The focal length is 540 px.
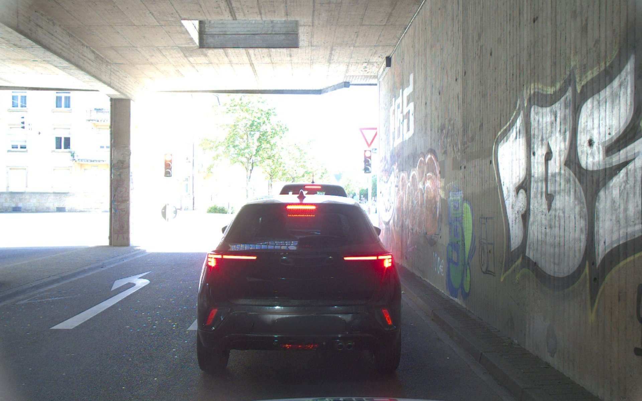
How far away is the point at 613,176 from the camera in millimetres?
3940

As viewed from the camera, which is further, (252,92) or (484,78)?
(252,92)

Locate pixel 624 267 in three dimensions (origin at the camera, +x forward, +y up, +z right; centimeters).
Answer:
(375, -47, 207)

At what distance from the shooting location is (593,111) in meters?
4.18

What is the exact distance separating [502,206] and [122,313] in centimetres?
493

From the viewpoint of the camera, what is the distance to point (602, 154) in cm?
402

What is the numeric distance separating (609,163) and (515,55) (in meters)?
2.16

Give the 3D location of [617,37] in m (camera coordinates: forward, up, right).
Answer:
(3.85, 1.09, 2.07)

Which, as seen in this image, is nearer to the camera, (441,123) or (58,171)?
(441,123)

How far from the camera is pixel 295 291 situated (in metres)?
4.29

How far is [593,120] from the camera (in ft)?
13.7

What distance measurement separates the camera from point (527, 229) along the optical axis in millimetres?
5405

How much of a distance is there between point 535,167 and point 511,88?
1000mm

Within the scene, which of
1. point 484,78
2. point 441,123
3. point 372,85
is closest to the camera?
point 484,78

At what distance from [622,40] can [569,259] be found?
5.62ft

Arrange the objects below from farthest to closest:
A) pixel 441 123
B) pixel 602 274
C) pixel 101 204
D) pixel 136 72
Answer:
pixel 101 204 > pixel 136 72 > pixel 441 123 > pixel 602 274

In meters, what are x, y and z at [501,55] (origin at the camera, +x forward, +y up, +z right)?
(6.12, 1.53, 1.99)

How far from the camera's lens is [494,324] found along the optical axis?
6.24 meters

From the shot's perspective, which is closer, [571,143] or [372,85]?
[571,143]

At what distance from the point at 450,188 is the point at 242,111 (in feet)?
159

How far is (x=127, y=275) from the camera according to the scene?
34.4ft

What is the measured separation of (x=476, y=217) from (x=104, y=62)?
10.3 meters

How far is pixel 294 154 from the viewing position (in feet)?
219
